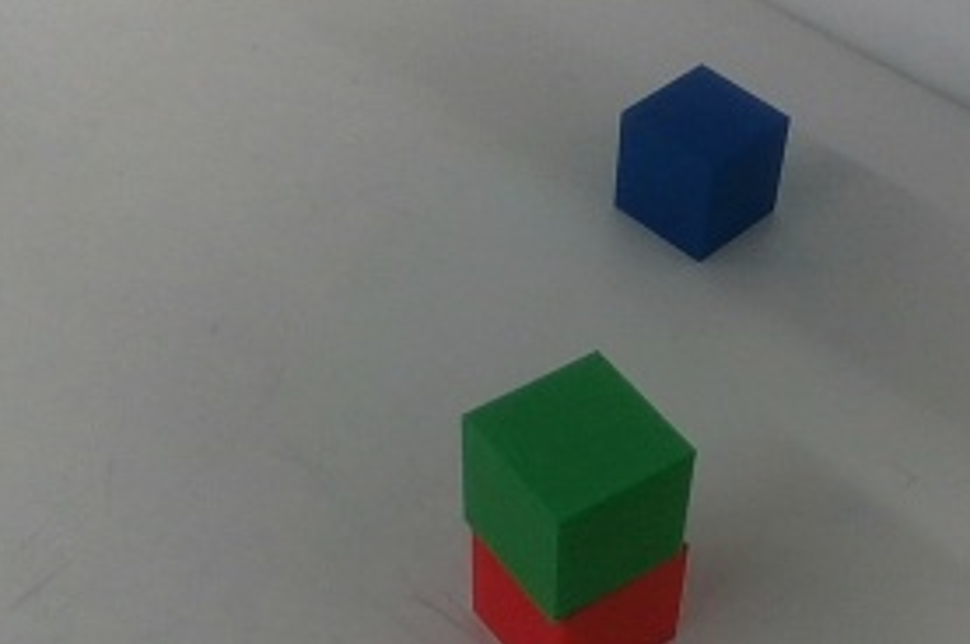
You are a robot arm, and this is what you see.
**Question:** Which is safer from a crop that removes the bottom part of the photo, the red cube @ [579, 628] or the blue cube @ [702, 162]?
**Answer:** The blue cube

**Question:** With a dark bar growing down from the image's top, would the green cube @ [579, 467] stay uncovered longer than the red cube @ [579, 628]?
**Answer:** No

